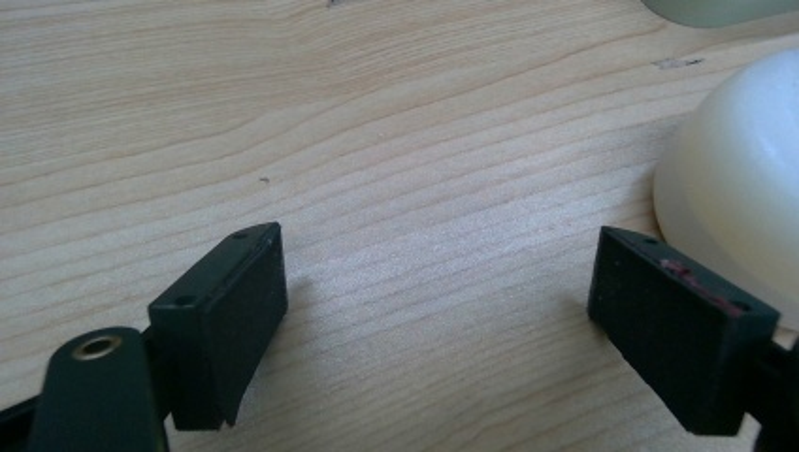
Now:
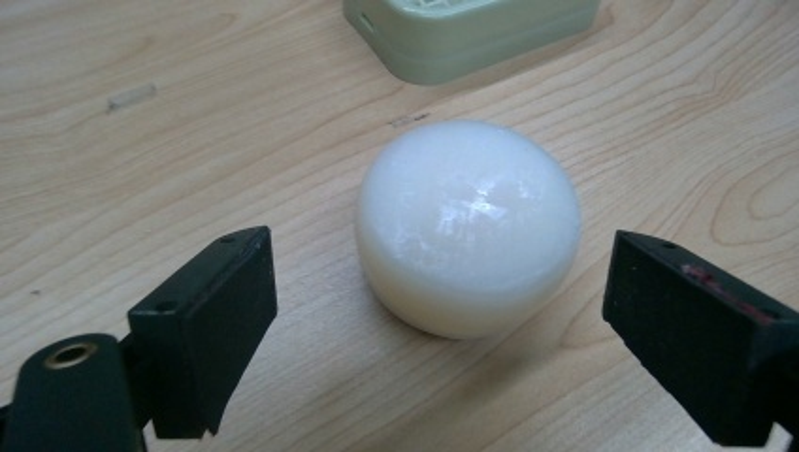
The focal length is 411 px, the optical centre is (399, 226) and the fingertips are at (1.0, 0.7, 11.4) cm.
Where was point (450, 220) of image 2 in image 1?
out of view
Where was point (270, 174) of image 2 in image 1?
[518, 97]
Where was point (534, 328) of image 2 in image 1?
out of view
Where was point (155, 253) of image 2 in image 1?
[391, 160]
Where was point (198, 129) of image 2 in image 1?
[429, 36]
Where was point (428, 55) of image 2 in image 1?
out of view
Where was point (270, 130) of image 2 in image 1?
[512, 50]
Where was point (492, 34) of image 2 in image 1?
out of view
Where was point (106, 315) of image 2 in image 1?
[342, 218]
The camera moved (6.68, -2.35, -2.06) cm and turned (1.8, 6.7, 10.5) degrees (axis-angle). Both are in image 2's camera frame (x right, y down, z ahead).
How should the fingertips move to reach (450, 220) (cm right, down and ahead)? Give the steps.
Same point in image 1: out of view, so can't triangulate
Depth ≈ 10.8 cm
Right of the camera = (x - centre x) · depth / focal length = (450 - 399) · 10.8 / 411 = 1.3 cm
Down from the camera = (y - centre y) · depth / focal length = (220 - 226) · 10.8 / 411 = -0.2 cm
Offset = (right, down, depth) - fingertips = (1.3, -0.2, 10.8) - (1.0, 0.7, 11.4) = (0.3, -0.9, -0.6) cm
Is that point where the fingertips would close? maybe
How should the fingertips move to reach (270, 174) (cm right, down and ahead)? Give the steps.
Same point in image 1: (518, 97)
Lens distortion: small
With the camera's turn undone = (518, 97) rotated by (-1.8, -6.7, -10.5) degrees = (444, 99)
Disparity in x = 444 - 270 = 174 px
Pixels from centre = 444 - 399 = 45 px
Depth = (focal length · move right - pixels from centre · move ahead) / disparity = (411 · 6.68 - 45 · (-2.06)) / 174 = (2745.48 - (-92.7)) / 174 = 2838.18 / 174 = 16.3 cm
Right of the camera = (x - centre x) · depth / focal length = (270 - 399) · 16.3 / 411 = -5.1 cm
Down from the camera = (y - centre y) · depth / focal length = (174 - 226) · 16.3 / 411 = -2.1 cm
Offset = (right, down, depth) - fingertips = (-5.1, -2.1, 16.3) - (1.0, 0.7, 11.4) = (-6.1, -2.8, 4.9) cm
Is that point where the fingertips would close? no
